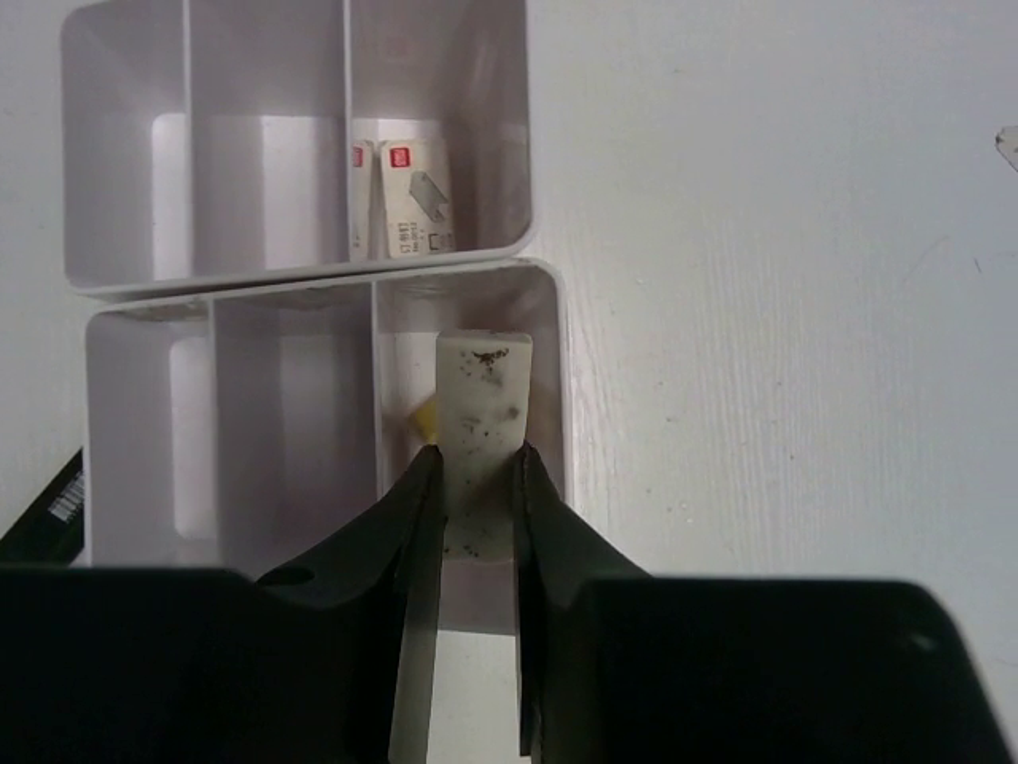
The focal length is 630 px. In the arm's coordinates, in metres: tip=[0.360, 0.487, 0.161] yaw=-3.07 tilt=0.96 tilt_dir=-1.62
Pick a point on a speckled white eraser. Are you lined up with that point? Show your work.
Speckled white eraser: pixel (477, 422)
Going straight down, the gripper lands at: (483, 460)
Gap right in the picture ≈ -0.002 m
Gap up in the picture ≈ 0.009 m
Picture right, in the arm's axes = (cos(yaw), sin(yaw)) = (cos(-3.07), sin(-3.07)) = (-0.997, -0.072)
Picture up, in the arm's axes = (-sin(yaw), cos(yaw)) = (0.072, -0.997)
Move = gap right × picture right + gap up × picture up = -0.002 × (-0.997, -0.072) + 0.009 × (0.072, -0.997) = (0.003, -0.009) m
Target = tip + move = (0.360, 0.487) + (0.003, -0.009) = (0.363, 0.478) m
Length of the move = √(0.003² + (-0.009)²) = 0.009 m
Lined up (within 0.02 m)? 0.009 < 0.02, so yes
